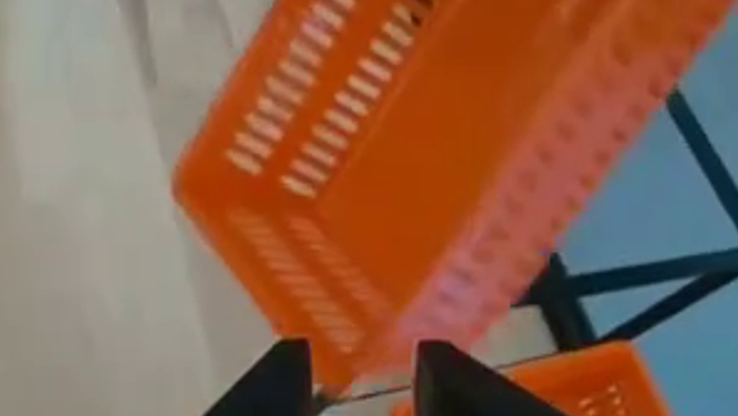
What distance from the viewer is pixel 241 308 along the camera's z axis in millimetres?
520

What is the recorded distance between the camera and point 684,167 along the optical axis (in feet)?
6.338

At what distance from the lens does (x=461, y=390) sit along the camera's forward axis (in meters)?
0.089

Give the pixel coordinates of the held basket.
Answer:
[474, 82]

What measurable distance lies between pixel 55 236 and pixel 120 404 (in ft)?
0.397

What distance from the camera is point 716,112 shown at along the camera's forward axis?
2.070m

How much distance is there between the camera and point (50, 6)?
589 millimetres

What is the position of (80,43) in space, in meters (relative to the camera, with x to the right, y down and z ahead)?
(-0.218, -0.124, 0.582)

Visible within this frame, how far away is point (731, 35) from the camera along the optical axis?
7.350 feet

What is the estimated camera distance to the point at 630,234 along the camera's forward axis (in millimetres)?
1762

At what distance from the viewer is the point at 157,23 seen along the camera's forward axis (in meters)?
0.618

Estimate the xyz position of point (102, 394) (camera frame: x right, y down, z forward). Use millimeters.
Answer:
(-161, 113, 458)

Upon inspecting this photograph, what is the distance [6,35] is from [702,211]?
5.440 feet
